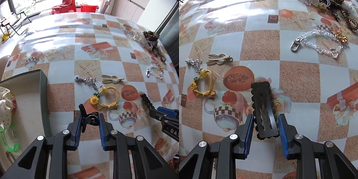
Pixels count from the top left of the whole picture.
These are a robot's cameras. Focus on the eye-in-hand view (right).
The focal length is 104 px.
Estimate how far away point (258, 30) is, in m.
0.169
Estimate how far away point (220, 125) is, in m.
0.155
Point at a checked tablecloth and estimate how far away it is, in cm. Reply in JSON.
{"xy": [300, 84], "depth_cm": 15.1}
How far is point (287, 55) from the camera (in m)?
0.158
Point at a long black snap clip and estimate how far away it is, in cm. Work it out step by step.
Pixel: (264, 109)
Edge pixels: (253, 111), (273, 108)
Apparent size = √((273 - 253)² + (111 - 108)²) = 20 px
Real size ≈ 2.5 cm
Depth = focal length · real size / apparent size = 104 · 2.5 / 20 = 13.0 cm
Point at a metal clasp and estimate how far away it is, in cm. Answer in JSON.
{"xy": [319, 41], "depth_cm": 15.6}
